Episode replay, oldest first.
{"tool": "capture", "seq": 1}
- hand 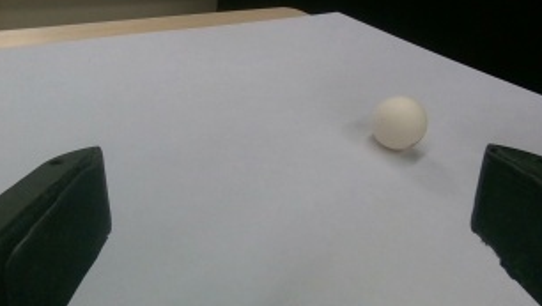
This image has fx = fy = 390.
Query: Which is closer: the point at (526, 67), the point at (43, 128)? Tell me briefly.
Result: The point at (43, 128), it seems.
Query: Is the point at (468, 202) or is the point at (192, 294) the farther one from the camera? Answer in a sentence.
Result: The point at (468, 202) is further away.
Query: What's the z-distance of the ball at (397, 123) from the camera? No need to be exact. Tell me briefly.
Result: Around 27 cm.
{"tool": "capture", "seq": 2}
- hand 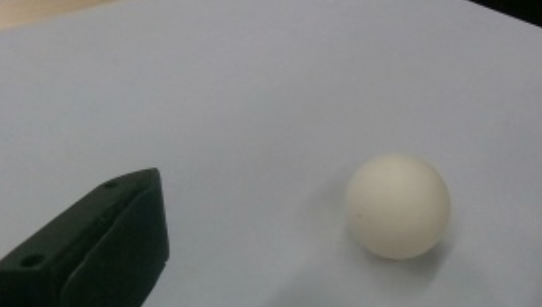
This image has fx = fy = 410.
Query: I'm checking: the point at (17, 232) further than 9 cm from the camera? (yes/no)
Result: Yes
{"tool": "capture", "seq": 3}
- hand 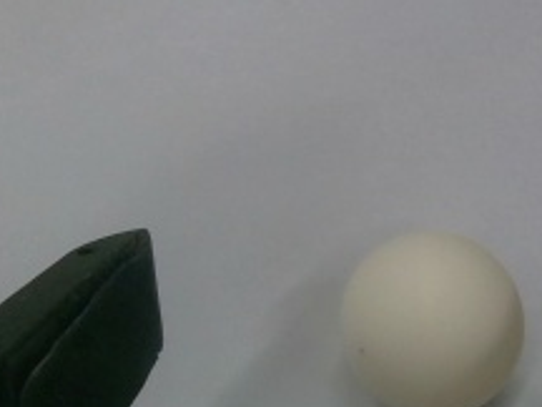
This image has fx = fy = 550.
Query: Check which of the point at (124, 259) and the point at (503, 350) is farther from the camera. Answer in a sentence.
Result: The point at (503, 350) is more distant.
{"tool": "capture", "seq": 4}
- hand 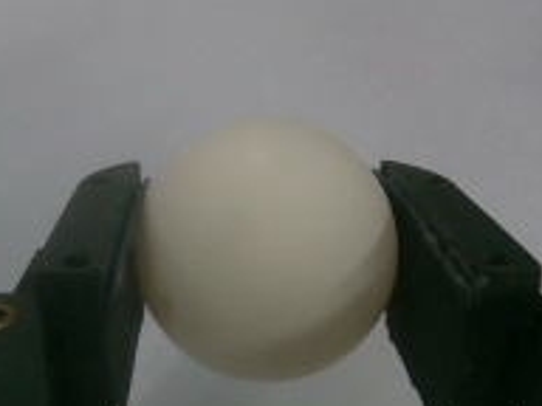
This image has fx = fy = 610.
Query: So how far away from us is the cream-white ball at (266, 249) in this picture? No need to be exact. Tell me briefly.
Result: Estimated at 7 cm.
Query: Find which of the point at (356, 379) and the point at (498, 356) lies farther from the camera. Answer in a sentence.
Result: It's the point at (356, 379).
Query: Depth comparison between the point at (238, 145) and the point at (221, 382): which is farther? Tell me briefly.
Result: The point at (221, 382), I'd say.
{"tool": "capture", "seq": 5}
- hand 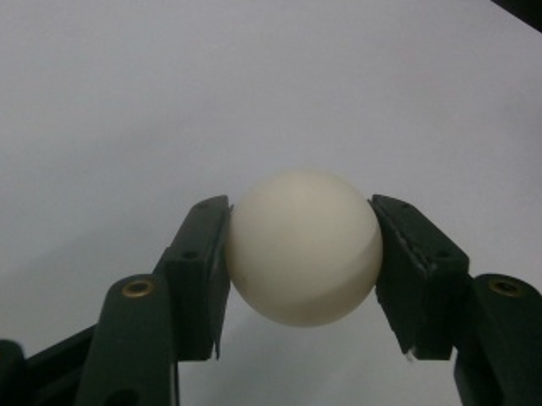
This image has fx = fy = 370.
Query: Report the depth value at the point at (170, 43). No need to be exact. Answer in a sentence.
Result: I'd say 25 cm.
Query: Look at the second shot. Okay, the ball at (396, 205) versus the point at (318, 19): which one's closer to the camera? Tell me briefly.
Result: The ball at (396, 205), by the look of it.
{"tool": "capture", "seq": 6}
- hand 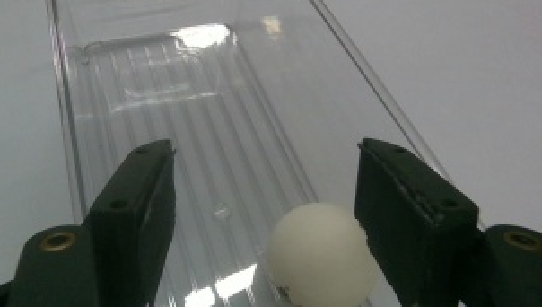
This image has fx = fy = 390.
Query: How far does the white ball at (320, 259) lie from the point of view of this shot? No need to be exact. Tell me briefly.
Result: Close to 14 cm.
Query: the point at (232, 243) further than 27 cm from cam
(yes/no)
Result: No
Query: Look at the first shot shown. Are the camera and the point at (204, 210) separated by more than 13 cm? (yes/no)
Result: Yes
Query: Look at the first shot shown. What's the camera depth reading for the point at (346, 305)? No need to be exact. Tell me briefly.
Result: Depth: 18 cm.
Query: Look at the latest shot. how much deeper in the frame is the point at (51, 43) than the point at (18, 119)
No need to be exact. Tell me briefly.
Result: Around 3 cm, I think.
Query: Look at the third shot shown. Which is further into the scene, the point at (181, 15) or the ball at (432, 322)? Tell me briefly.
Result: the point at (181, 15)
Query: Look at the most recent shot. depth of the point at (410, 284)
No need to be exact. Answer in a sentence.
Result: I'd estimate 8 cm.
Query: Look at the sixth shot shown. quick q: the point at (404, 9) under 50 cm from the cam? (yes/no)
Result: Yes
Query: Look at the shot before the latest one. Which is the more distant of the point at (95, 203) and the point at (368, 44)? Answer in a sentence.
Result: The more distant is the point at (368, 44).
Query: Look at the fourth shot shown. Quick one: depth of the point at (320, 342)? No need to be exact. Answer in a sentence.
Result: The point at (320, 342) sits about 8 cm away.
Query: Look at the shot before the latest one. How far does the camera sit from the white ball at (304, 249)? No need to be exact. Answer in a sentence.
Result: I'd say 7 cm.
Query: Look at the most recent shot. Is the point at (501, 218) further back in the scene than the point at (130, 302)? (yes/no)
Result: Yes
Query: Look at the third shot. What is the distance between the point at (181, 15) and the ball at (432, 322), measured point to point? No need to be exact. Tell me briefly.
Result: Straight line: 19 cm.
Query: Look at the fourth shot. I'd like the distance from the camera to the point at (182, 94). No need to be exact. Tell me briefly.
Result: 21 cm, roughly.
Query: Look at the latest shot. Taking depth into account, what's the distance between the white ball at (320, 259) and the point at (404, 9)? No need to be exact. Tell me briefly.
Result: Roughly 22 cm in a straight line.
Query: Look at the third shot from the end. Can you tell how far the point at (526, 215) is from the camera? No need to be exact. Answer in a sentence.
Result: It's 22 cm away.
